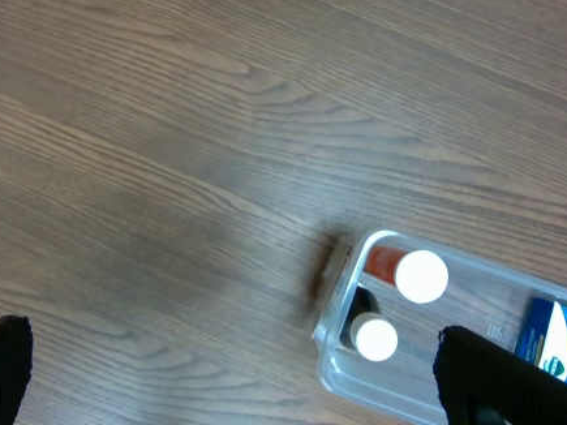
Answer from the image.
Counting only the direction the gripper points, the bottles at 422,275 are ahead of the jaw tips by 0.154m.
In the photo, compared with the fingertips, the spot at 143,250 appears higher.
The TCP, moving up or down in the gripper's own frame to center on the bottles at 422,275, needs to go 0.099m down.
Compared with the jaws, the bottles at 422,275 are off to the right.
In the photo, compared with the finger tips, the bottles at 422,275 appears higher.
